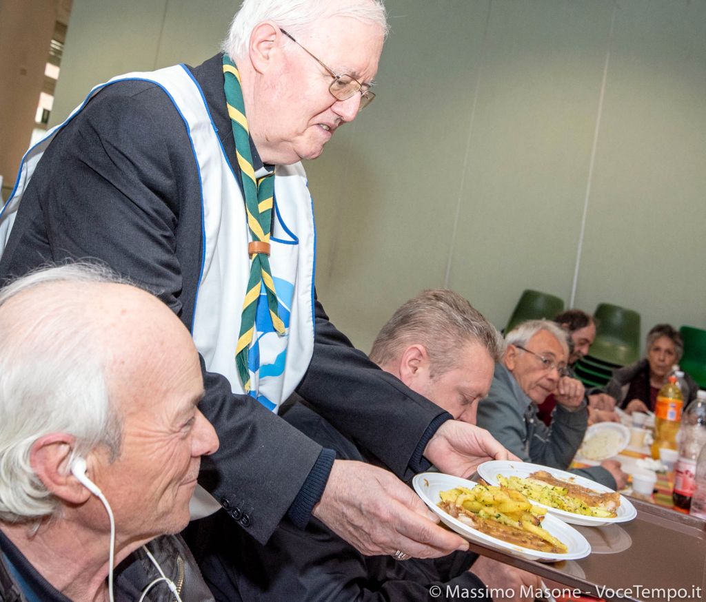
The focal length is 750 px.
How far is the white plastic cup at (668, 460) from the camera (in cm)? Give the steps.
Edge pixels: (669, 449), (669, 470)
Physical span ≈ 9.0 cm
Apparent span = 470 − 449 = 21 px
Distance from the camera = focal length × physical span ÷ apparent span = 750 × 9.0 ÷ 21 = 321.4 cm
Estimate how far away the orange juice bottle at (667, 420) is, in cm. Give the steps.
Edge pixels: (672, 371), (658, 458)
Physical span ≈ 41.4 cm
Apparent span = √((672 − 658)² + (458 − 371)²) = 88 px
Distance from the camera = focal length × physical span ÷ apparent span = 750 × 41.4 ÷ 88 = 352.8 cm
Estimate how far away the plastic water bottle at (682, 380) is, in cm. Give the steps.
Edge pixels: (672, 366), (688, 400)
Physical span ≈ 23.2 cm
Apparent span = √((688 − 672)² + (400 − 366)²) = 38 px
Distance from the camera = focal length × physical span ÷ apparent span = 750 × 23.2 ÷ 38 = 457.9 cm
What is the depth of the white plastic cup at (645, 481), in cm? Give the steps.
Edge pixels: (645, 469), (645, 497)
Physical span ≈ 9.1 cm
Apparent span = 497 − 469 = 28 px
Distance from the camera = focal length × physical span ÷ apparent span = 750 × 9.1 ÷ 28 = 243.8 cm
